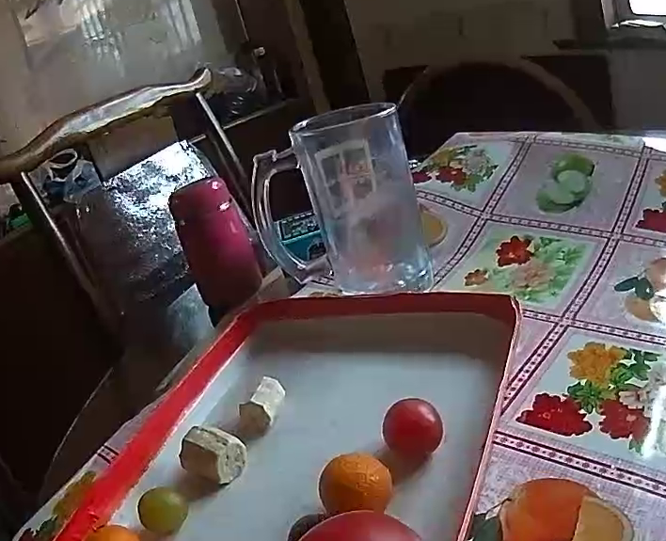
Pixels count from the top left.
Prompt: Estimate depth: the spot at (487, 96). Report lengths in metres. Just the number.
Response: 1.771

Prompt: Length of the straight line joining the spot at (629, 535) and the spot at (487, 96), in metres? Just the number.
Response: 1.743

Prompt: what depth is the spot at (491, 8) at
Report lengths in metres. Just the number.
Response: 1.644

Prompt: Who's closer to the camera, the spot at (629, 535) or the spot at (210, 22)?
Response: spot at (629, 535)

